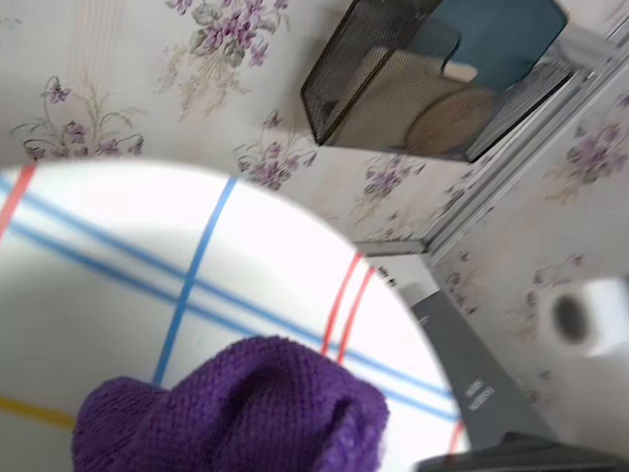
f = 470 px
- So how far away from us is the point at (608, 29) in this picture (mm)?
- 707 mm.
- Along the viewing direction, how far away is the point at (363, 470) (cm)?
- 8.1 cm.
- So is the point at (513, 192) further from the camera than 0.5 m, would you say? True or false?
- True.
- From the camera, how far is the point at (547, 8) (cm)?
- 49.3 cm.
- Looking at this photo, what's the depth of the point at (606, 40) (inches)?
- 28.1 in.
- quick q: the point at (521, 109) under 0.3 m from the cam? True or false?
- False.
